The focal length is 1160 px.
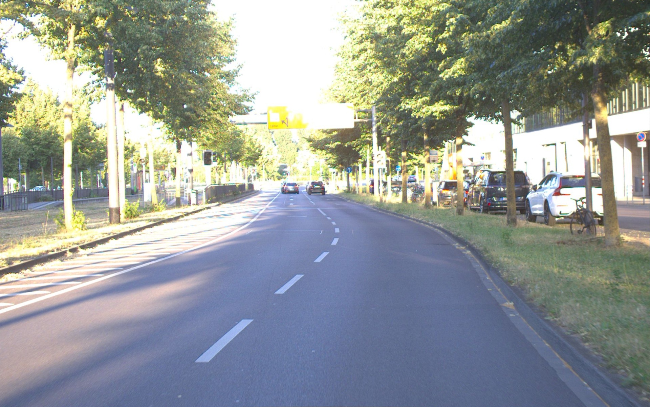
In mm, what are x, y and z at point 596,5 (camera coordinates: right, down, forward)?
(5085, -3571, 21560)

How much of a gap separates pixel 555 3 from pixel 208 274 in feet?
30.2

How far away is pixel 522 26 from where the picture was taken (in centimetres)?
2191

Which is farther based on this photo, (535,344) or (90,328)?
(90,328)

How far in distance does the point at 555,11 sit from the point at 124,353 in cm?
1504

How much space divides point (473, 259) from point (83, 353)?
1234 centimetres

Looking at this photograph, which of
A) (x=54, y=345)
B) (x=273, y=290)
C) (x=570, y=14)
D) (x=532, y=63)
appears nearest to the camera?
(x=54, y=345)

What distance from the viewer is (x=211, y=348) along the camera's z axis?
33.4 feet

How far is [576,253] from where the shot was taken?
18.8m

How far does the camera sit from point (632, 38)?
1962 centimetres

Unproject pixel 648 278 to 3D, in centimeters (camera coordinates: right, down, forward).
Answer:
(405, 98, 1443)

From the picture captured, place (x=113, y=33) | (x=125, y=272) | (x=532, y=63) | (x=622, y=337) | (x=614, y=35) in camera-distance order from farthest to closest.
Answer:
(x=113, y=33) → (x=532, y=63) → (x=614, y=35) → (x=125, y=272) → (x=622, y=337)

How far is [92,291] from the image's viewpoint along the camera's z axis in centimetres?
1532

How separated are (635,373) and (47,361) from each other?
4659 mm

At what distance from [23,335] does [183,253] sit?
38.4 ft

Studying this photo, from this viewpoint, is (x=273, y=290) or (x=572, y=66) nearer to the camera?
(x=273, y=290)

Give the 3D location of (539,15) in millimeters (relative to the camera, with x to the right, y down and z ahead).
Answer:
(4154, -3510, 22299)

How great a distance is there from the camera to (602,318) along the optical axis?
10.3 m

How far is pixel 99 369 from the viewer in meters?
9.09

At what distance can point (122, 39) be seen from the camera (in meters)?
36.2

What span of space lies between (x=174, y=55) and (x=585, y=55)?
24.9 m

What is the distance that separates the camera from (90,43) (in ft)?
107

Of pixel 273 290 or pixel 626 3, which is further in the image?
pixel 626 3
